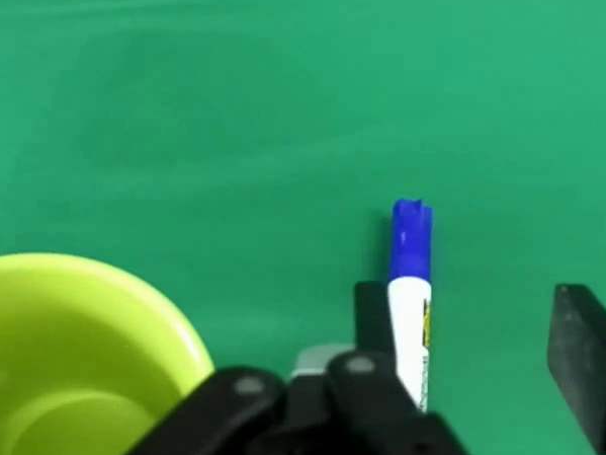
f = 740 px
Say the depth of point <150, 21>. 13.5 inches
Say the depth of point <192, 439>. 4.1 inches
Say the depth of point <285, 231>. 11.8 inches
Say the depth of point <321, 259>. 11.6 inches
